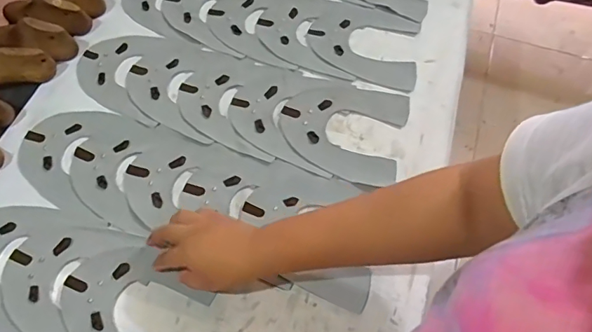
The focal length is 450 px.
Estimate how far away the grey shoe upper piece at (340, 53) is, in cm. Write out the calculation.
Opposite edges: (306, 36), (416, 66)
True size ≈ 17.1 cm
Size in the image = √((416 - 306)² + (66 - 36)²) = 114 px
Depth = focal length · true size / size in the image = 450 · 17.1 / 114 = 67.5 cm
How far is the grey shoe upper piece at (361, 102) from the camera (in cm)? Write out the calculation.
Opposite edges: (278, 122), (406, 122)
True size ≈ 17.2 cm
Size in the image = 406 - 278 = 128 px
Depth = focal length · true size / size in the image = 450 · 17.2 / 128 = 60.5 cm
